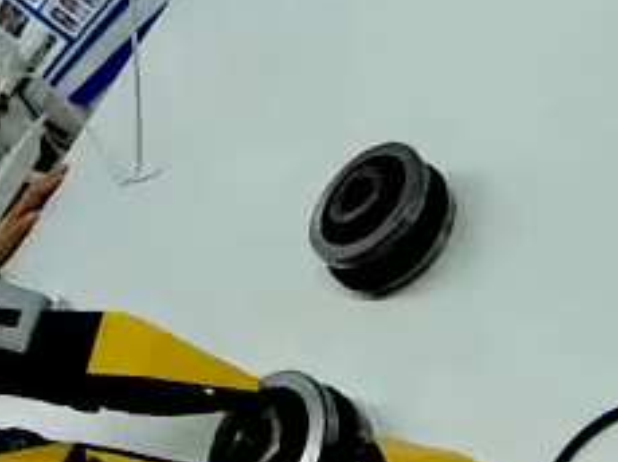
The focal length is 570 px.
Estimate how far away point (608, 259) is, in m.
0.103
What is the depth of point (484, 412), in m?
0.107
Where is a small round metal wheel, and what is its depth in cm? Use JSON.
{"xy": [385, 213], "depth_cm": 14.8}
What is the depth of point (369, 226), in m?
0.150
